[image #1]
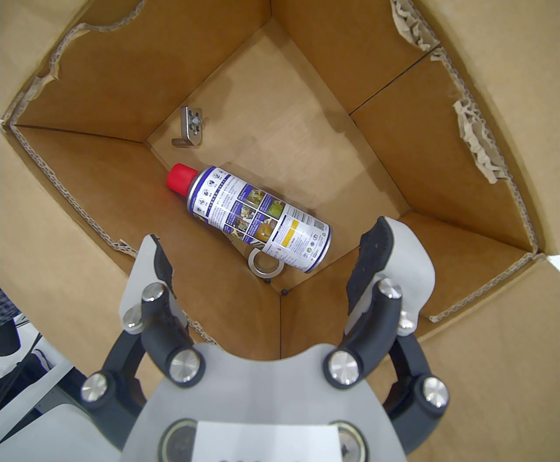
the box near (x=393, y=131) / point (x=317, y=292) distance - 19.8 cm.
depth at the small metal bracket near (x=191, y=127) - 24.0 cm.
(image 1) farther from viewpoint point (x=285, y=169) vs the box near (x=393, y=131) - Point (x=285, y=169).
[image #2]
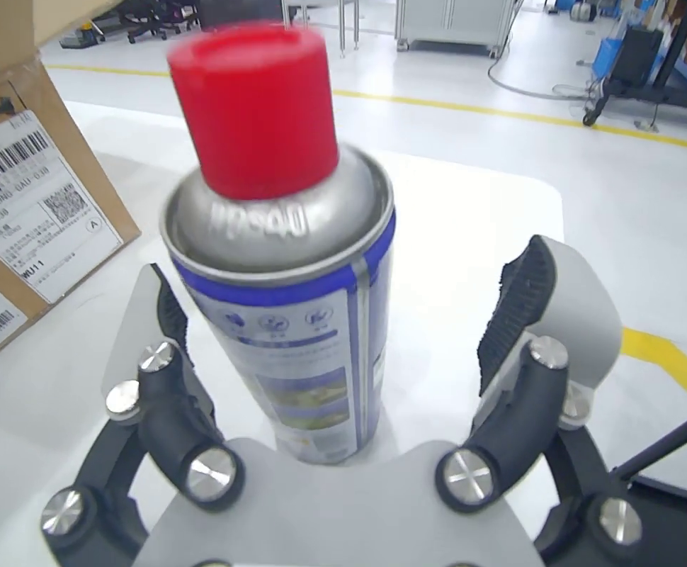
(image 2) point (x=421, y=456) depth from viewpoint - 6.4 cm.
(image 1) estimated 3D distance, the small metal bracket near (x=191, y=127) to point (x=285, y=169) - 12.1 cm.
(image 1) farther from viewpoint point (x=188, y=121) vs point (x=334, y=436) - Point (x=188, y=121).
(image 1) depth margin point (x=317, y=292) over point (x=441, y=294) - 11.4 cm.
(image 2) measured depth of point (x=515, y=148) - 157.4 cm.
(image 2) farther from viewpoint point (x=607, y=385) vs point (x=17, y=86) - Point (x=607, y=385).
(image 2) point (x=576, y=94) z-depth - 200.1 cm.
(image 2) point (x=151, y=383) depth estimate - 7.9 cm.
